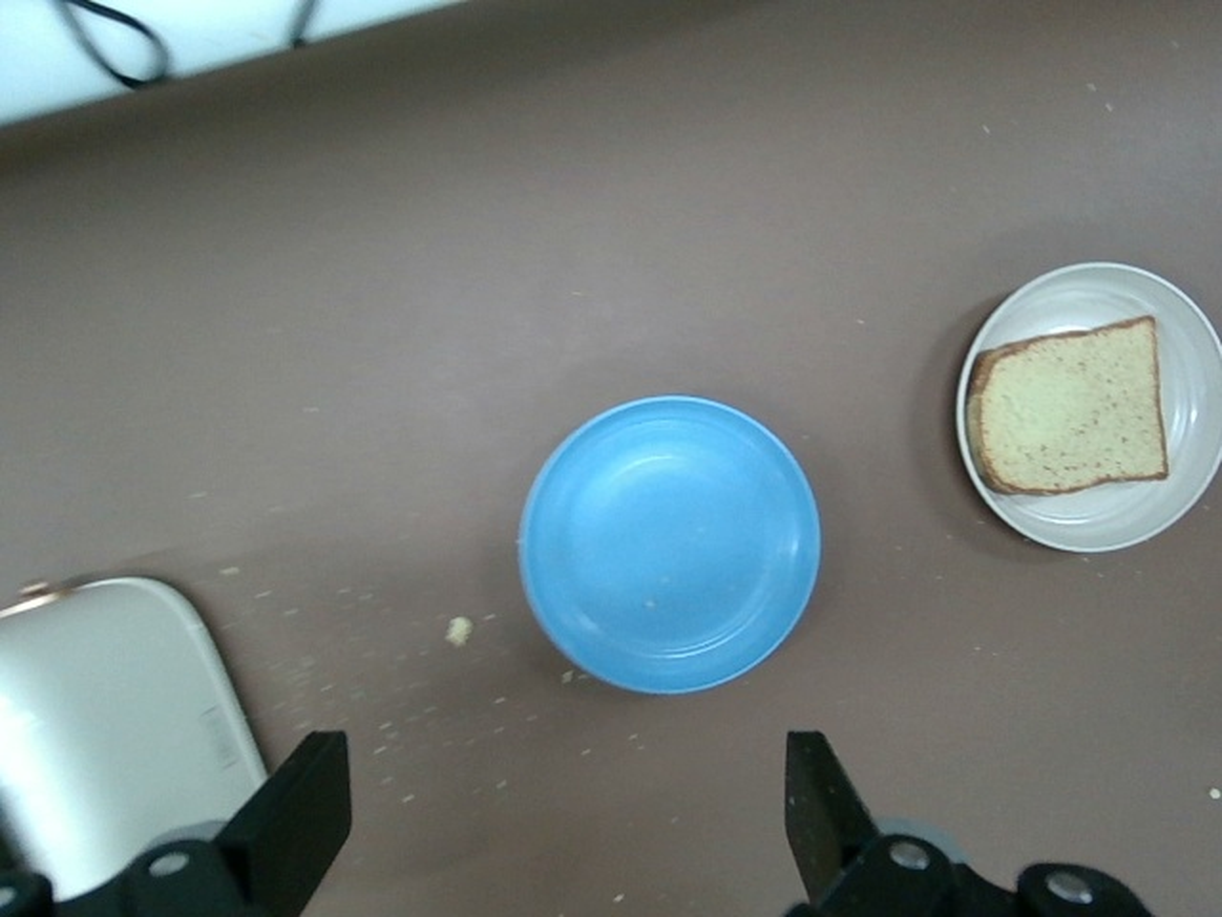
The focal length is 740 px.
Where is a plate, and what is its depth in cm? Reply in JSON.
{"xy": [669, 545], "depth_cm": 50.3}
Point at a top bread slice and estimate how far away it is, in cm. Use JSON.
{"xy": [1062, 405], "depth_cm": 50.4}
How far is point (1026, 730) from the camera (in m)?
0.54
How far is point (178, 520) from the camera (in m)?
0.49
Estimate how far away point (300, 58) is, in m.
0.48
